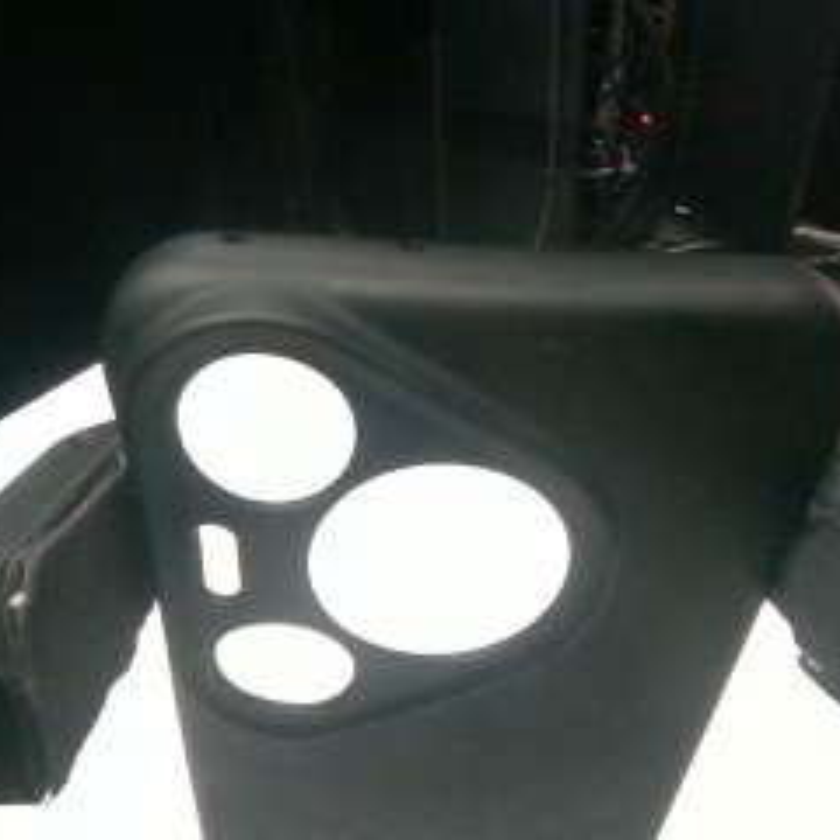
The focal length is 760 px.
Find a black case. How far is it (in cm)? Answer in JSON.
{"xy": [631, 376], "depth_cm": 7.3}
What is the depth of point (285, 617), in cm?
8.6
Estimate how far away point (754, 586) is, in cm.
8.4
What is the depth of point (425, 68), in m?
1.32
